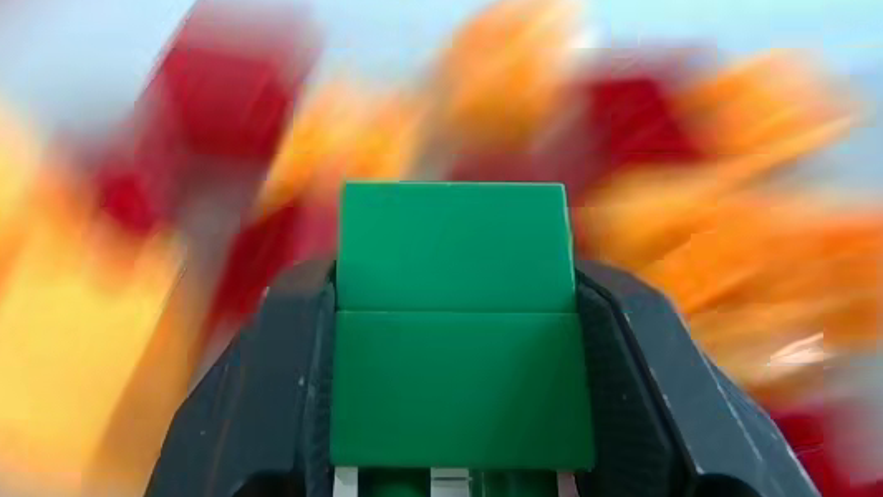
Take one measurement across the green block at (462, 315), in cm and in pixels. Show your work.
Real size ≈ 3.7 cm
Endpoints: (461, 467), (464, 184)
Size in the image = √((464 − 461)² + (467 − 184)²) = 283 px
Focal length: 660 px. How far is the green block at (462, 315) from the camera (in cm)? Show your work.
Depth = focal length × real size / size in the image = 660 × 3.7 / 283 = 8.6 cm
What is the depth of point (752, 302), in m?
0.14
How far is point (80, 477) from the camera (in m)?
0.11
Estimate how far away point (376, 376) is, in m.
0.08
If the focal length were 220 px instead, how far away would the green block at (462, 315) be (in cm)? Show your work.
Depth = focal length × real size / size in the image = 220 × 3.7 / 283 = 2.9 cm
